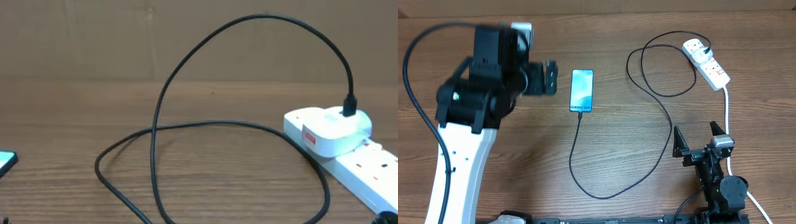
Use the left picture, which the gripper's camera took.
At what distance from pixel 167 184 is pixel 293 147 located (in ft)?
0.536

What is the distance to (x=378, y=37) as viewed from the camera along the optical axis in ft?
1.876

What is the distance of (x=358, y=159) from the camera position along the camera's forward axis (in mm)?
383

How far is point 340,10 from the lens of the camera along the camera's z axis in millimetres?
561

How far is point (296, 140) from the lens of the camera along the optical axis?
0.455 meters

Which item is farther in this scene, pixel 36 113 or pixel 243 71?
pixel 243 71

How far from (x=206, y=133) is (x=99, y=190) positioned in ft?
0.525

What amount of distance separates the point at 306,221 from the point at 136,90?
367 mm

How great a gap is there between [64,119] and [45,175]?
13.8 centimetres

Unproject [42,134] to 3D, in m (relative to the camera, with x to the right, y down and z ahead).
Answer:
(-0.217, 0.032, 0.506)

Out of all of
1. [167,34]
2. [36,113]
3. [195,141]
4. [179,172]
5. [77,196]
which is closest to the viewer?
[77,196]

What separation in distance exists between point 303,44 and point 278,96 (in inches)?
3.81

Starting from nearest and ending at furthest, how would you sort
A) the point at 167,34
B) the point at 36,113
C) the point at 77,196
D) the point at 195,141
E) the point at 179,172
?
the point at 77,196
the point at 179,172
the point at 195,141
the point at 36,113
the point at 167,34

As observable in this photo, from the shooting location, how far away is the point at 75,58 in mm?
661

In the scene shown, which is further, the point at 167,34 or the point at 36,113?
the point at 167,34

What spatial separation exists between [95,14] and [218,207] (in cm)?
41.1

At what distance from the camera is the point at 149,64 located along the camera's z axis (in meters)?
0.646

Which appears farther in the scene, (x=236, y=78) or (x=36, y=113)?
(x=236, y=78)

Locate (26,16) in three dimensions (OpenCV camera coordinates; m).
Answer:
(-0.306, -0.170, 0.638)

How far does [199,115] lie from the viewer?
533mm

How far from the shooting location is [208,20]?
597mm

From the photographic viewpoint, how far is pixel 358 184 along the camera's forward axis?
1.196 feet

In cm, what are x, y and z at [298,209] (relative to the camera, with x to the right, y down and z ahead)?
(9.6, 9.4, 36.2)
